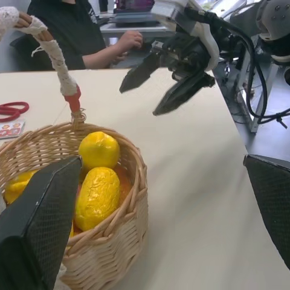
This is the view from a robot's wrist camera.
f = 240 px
Looking at this photo, what's the depth of point (38,28)?
A. 64.6 centimetres
B. 35.8 centimetres
C. 19.9 centimetres
-> C
Looking at this photo, what's the depth of the seated person seen at (79,30)?
A. 166.4 centimetres
B. 97.9 centimetres
-> B
Looking at this photo, what's the depth of point (172,281)?
A. 26.1 centimetres
B. 54.6 centimetres
C. 12.5 centimetres
-> A
Looking at this photo, what's the depth of point (8,184)?
A. 51.5 centimetres
B. 83.9 centimetres
C. 136.7 centimetres
D. 31.6 centimetres
-> D
